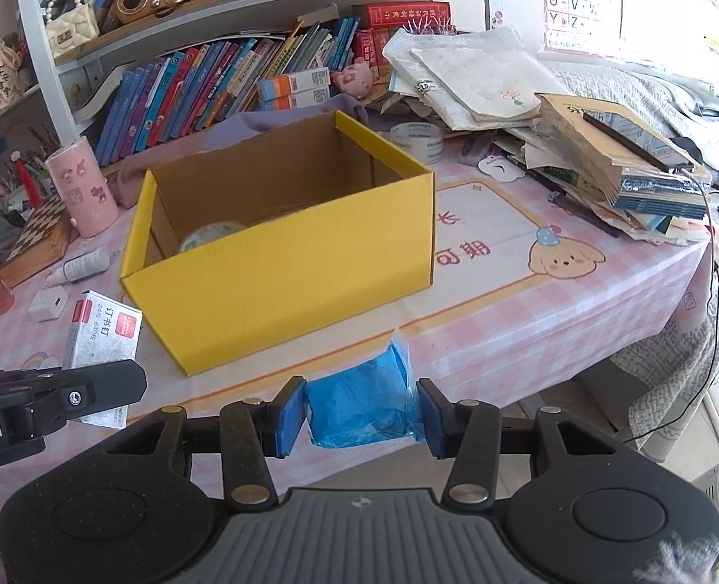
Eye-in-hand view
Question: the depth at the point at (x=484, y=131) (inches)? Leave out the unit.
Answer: 21.8

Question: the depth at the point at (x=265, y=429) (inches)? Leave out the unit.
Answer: 3.6

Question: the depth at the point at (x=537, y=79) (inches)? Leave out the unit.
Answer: 22.4

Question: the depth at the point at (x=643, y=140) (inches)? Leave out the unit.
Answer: 13.3

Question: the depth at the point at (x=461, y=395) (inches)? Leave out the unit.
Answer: 13.4

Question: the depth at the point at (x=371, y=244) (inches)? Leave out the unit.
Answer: 11.2

